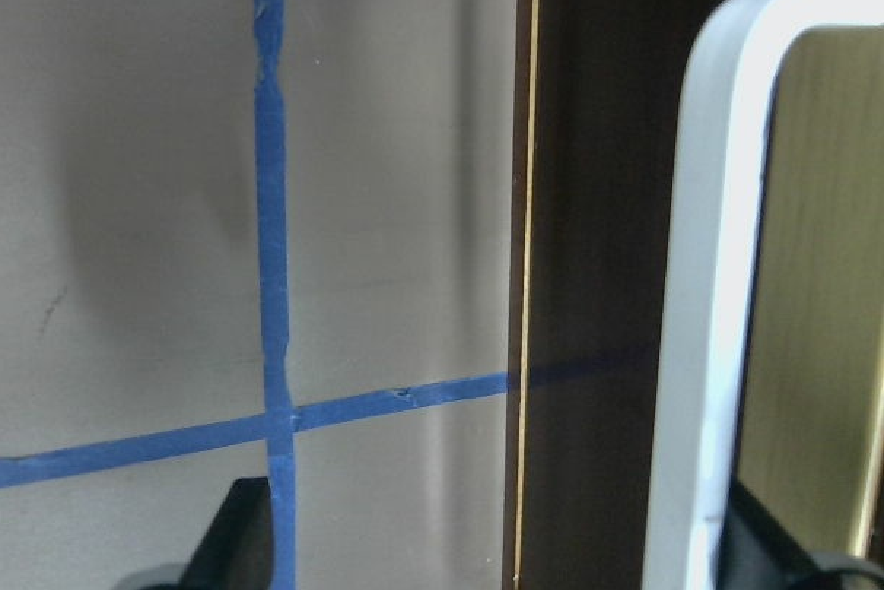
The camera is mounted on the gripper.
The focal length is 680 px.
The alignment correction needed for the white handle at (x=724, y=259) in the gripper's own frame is 1.9 inches right and 2.3 inches up.
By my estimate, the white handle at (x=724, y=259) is 5.2 inches from the camera.
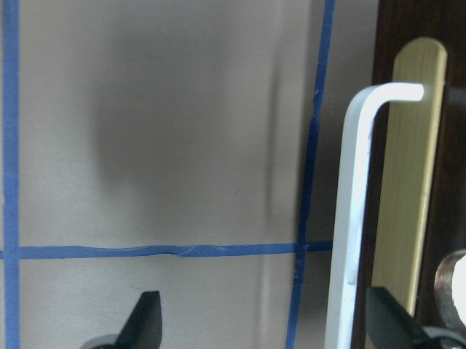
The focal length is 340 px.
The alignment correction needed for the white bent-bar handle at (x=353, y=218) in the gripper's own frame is 1.9 inches right and 1.3 inches up.
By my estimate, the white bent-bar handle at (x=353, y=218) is 6.8 inches from the camera.
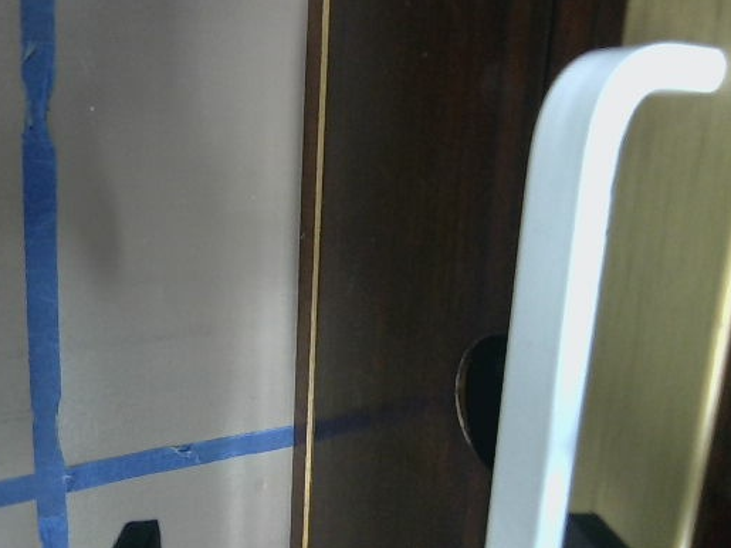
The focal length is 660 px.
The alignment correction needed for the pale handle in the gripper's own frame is 1.2 inches right and 2.1 inches up.
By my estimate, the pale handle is 4.4 inches from the camera.
